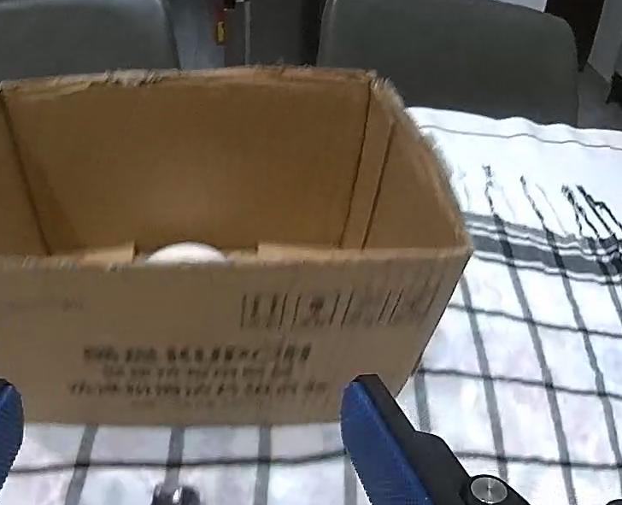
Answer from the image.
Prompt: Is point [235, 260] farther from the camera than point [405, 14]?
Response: no

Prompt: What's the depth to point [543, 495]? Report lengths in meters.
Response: 0.29 m

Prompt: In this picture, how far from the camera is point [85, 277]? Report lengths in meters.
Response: 0.18 m

